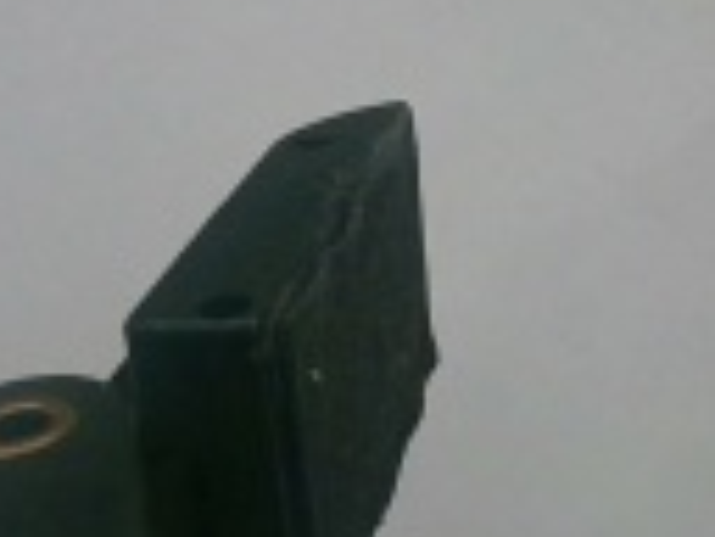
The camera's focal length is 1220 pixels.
In this picture, how far from the camera is the point at (265, 377)?
[A] 7.8 cm [B] 15.7 cm
A
how far is the point at (108, 489) from the point at (393, 450) in real life
[A] 2.9 cm [B] 5.3 cm
A
Estimate the true distance between the point at (282, 399) and the point at (237, 405).
0.3 cm
Tell me which of the point at (108, 489) and the point at (209, 64) is more distant from the lens.
[A] the point at (209, 64) [B] the point at (108, 489)
A
How far away does the point at (282, 399) sit from the point where this was shot?
[A] 14.1 cm [B] 45.4 cm [C] 25.4 cm [D] 7.9 cm
D
